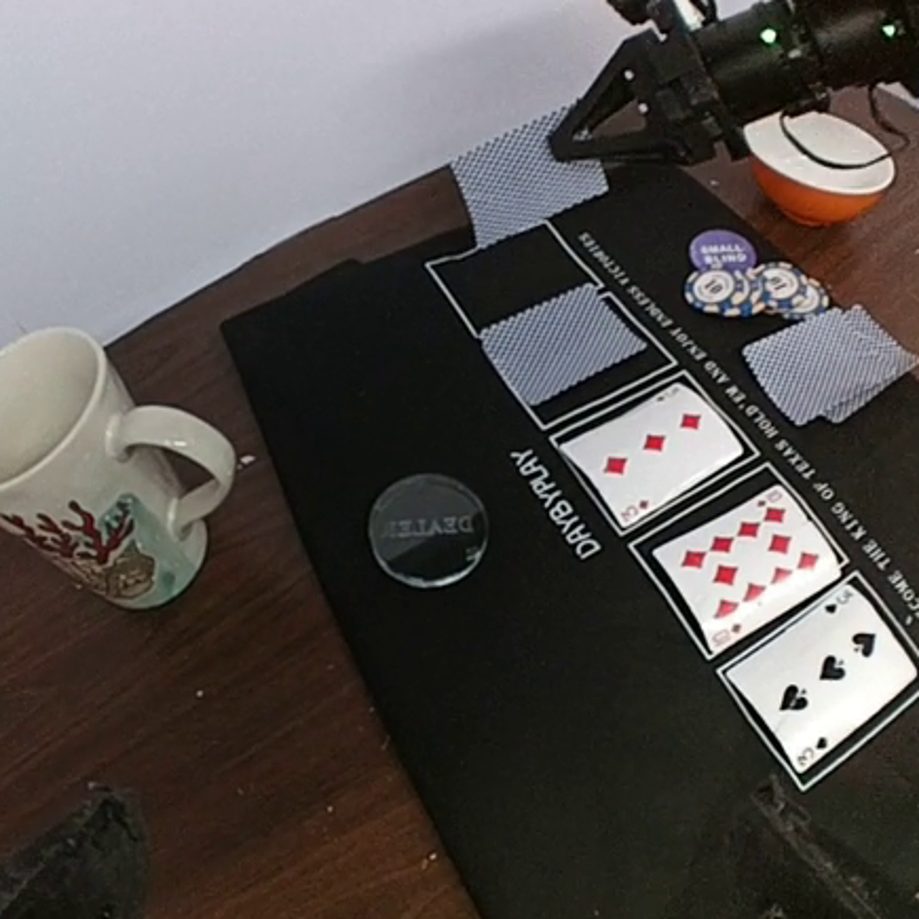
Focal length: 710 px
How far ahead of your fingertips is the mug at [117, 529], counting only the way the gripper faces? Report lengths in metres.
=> 0.20 m.
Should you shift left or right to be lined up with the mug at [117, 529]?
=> Left.
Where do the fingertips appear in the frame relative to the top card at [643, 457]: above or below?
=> Below.
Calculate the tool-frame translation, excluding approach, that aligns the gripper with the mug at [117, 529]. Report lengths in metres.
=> 0.15 m to the left and 0.06 m down.
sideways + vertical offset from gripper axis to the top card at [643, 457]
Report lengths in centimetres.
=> 11 cm to the right and 6 cm down.
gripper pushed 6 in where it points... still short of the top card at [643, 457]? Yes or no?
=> Yes.
